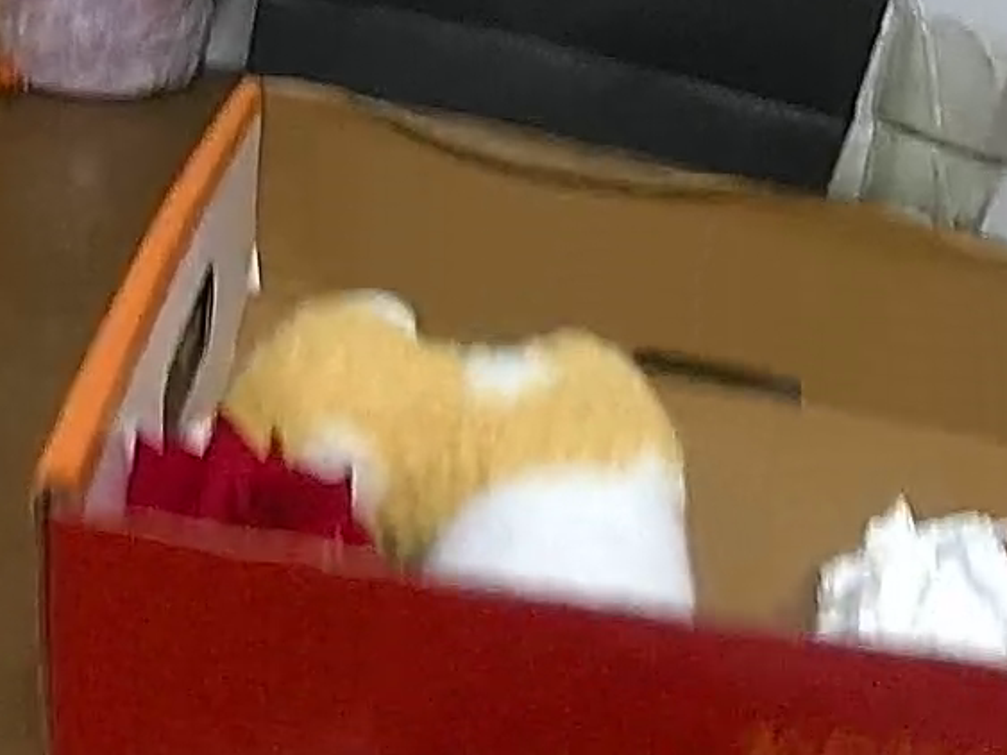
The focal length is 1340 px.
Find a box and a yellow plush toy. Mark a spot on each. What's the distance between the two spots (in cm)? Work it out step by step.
Box: at (839, 364), depth ≈ 43.6 cm
Yellow plush toy: at (532, 469), depth ≈ 27.2 cm
Gap across the image ≈ 11.6 cm
Depth gap = 43.6 - 27.2 = 16.4 cm
Distance = √(gap across the image² + depth gap²) = √(11.6² + 16.4²) = 20.1 cm
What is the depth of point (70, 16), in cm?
54.2
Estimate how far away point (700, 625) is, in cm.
20.5
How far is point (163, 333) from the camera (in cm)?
27.3
